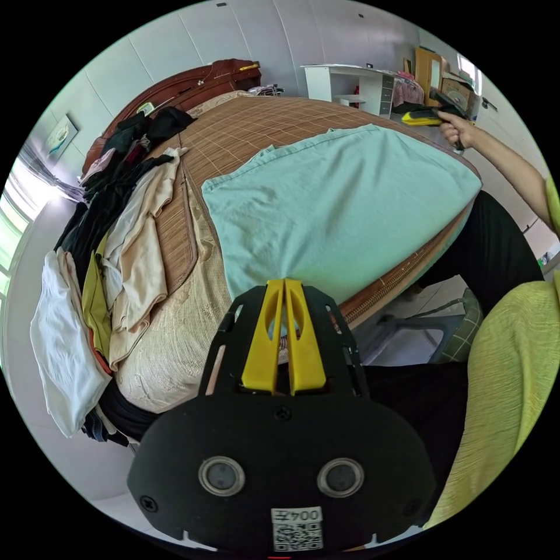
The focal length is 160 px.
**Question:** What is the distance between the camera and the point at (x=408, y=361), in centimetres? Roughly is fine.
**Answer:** 79 cm

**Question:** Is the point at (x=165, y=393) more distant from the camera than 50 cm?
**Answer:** nope

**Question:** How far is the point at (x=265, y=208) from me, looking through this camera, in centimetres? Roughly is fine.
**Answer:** 32 cm

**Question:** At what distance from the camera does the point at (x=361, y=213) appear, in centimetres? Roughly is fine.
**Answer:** 26 cm

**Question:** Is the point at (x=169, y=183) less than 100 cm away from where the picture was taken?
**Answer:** yep

